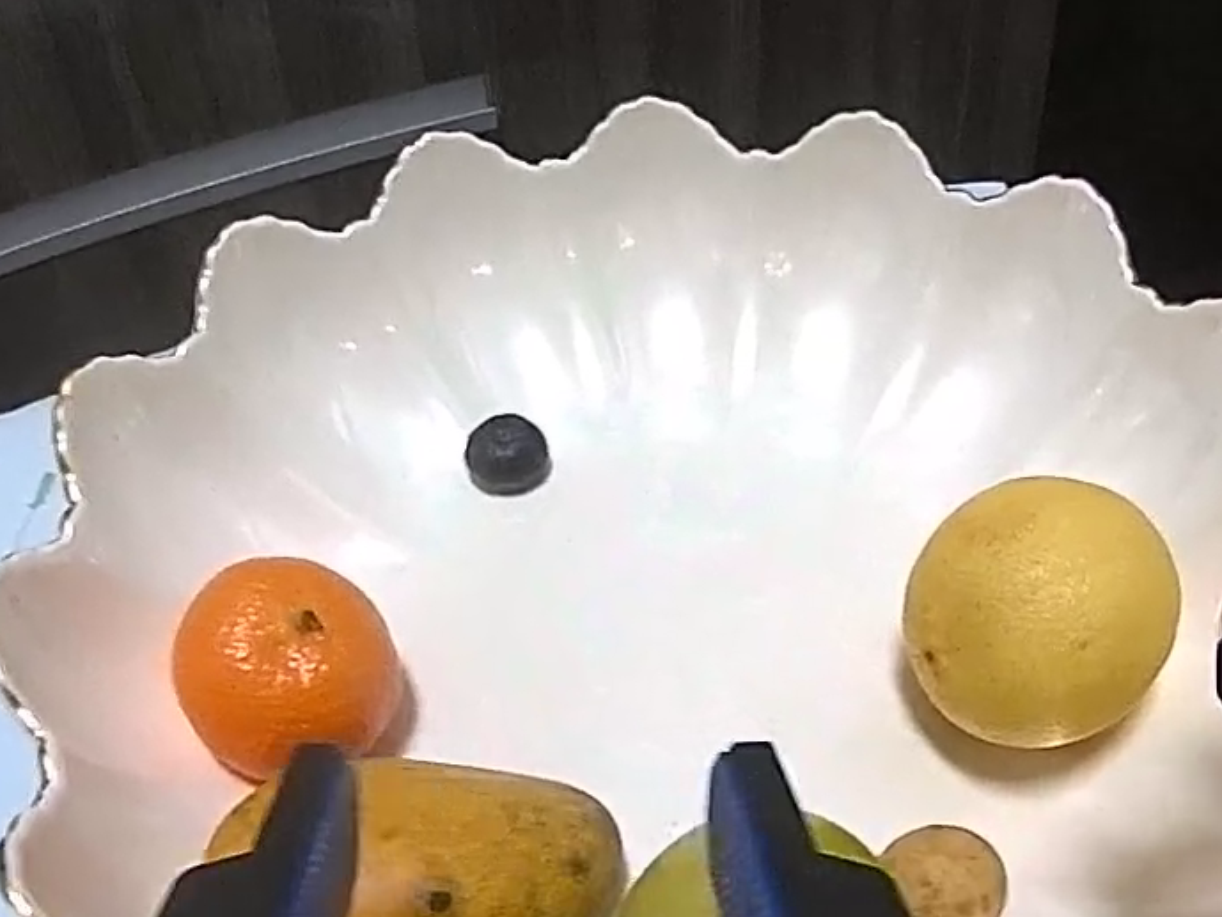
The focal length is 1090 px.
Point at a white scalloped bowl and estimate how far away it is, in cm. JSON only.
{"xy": [767, 366], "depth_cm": 29.4}
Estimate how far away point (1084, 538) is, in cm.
18.8
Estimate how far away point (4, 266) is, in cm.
55.9
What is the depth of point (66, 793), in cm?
17.1
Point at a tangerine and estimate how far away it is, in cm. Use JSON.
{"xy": [282, 662], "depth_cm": 20.2}
